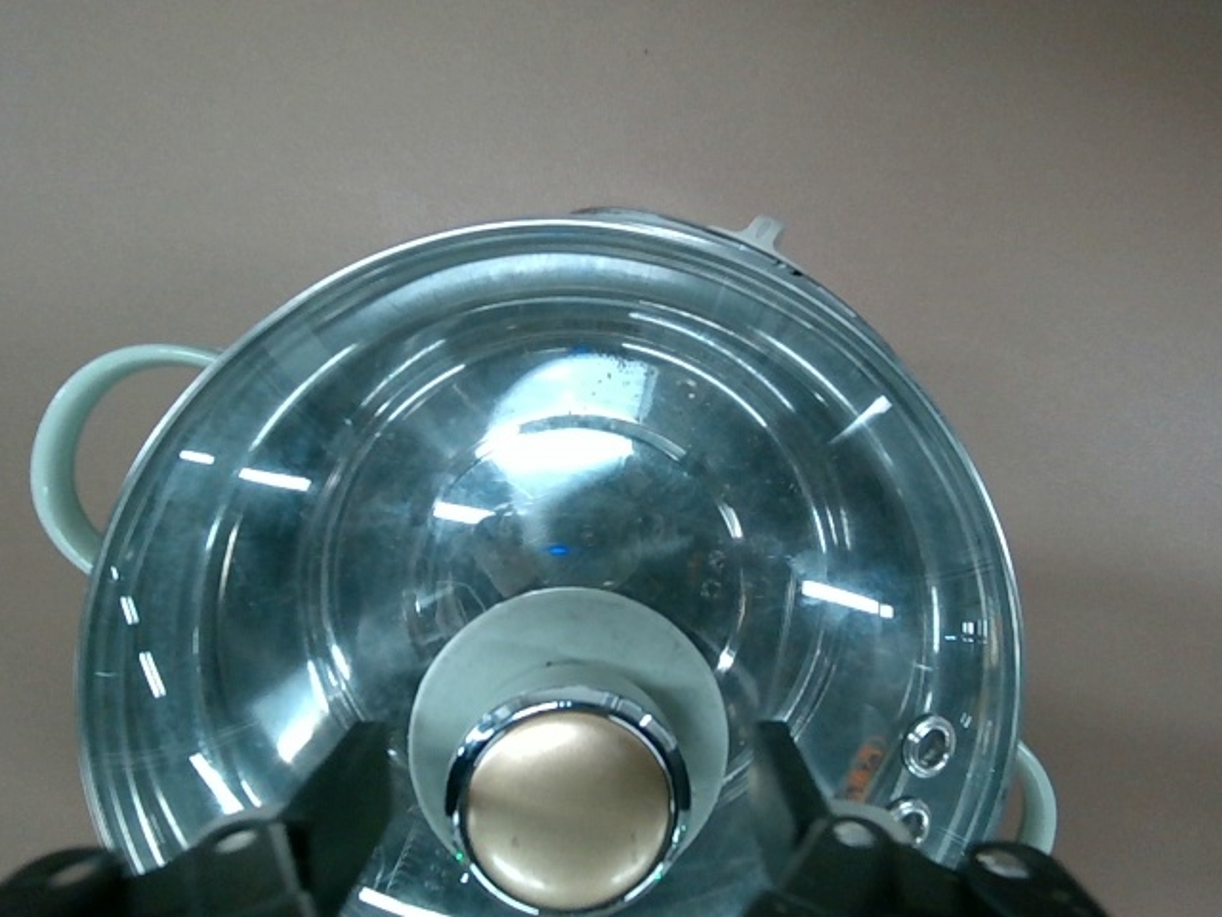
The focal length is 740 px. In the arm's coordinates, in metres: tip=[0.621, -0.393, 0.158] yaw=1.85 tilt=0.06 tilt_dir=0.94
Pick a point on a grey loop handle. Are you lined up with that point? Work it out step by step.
Grey loop handle: pixel (69, 530)
Spot straight below the gripper: (570, 746)
Gap right in the image: about -0.140 m
Gap up in the image: about 0.042 m
Image right, in the arm's axes = (cos(yaw), sin(yaw)) = (cos(1.85), sin(1.85)) = (-0.276, 0.961)
Image up, in the arm's axes = (-sin(yaw), cos(yaw)) = (-0.961, -0.276)
Move = gap right * image right + gap up * image up = -0.140 * (-0.276, 0.961) + 0.042 * (-0.961, -0.276) = (-0.002, -0.146) m
New position = tip + move = (0.621, -0.393) + (-0.002, -0.146) = (0.619, -0.539) m
Length of the move = sqrt((-0.002)^2 + (-0.146)^2) = 0.146 m
Lined up (within 0.02 m)? 0.146 >= 0.02, so no
